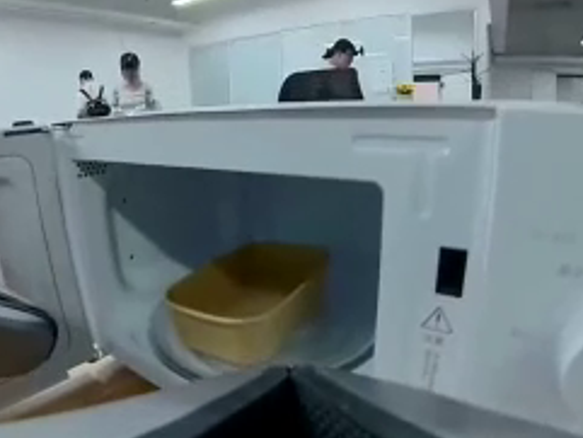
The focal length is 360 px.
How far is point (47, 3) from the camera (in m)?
4.413
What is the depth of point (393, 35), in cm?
494.5
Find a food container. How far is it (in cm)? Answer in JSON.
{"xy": [245, 301], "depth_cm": 36.8}
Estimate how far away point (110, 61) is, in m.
5.577
